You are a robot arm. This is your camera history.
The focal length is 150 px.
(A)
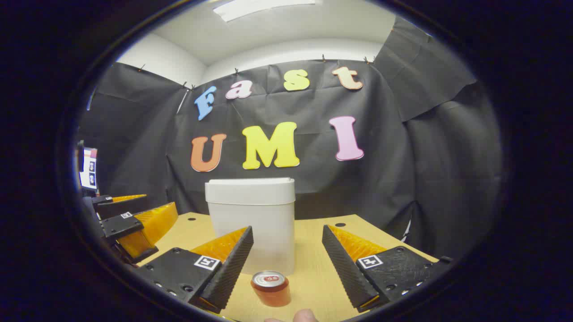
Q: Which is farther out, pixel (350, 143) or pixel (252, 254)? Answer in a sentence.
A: Pixel (350, 143) is the farther one.
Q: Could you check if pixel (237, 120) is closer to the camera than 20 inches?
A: No.
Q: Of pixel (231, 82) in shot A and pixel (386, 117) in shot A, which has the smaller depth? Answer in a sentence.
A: Pixel (386, 117) in shot A is in front.
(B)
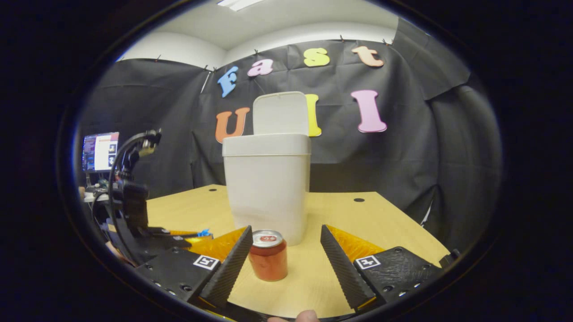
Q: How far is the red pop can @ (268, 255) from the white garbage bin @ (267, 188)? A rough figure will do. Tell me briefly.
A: Straight line: 6 inches.
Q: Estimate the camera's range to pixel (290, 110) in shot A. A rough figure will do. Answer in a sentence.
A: I'd say 34 inches.
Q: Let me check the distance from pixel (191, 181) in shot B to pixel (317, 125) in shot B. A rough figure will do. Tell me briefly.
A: About 46 inches.
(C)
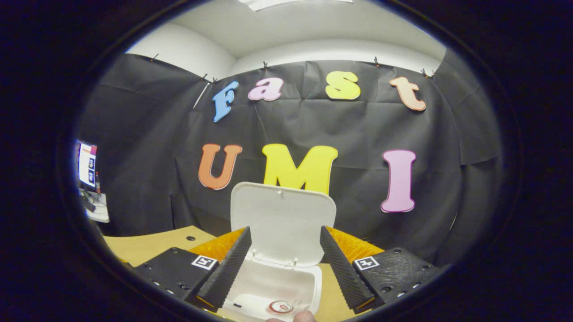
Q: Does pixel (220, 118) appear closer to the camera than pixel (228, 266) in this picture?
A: No.
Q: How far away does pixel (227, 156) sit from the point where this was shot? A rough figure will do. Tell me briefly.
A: Depth: 30 inches.
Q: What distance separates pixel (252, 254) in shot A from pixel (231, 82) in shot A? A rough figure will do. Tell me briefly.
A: About 55 inches apart.
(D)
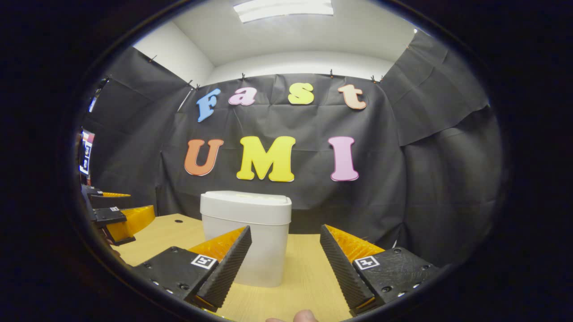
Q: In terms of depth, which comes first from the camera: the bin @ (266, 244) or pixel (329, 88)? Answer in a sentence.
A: The bin @ (266, 244) is closer to the camera.
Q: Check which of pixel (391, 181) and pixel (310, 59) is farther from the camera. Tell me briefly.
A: pixel (310, 59)
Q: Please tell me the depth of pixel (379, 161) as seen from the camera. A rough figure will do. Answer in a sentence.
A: The depth is 29 inches.
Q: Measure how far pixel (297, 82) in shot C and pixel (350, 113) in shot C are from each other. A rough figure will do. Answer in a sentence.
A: That's roughly 16 inches.
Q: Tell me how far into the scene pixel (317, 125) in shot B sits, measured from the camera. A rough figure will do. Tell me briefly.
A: Roughly 31 inches.
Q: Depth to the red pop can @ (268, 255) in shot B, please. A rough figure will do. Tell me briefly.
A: Depth: 7 inches.
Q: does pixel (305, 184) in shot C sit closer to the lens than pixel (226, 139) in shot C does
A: Yes.
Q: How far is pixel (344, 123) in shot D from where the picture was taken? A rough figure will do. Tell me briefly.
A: Close to 33 inches.
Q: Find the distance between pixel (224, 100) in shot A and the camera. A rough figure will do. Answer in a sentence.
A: The camera is 38 inches from pixel (224, 100) in shot A.
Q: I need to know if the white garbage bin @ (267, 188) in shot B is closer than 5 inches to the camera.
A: No.
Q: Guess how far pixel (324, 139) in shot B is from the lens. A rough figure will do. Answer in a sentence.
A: It's 30 inches away.
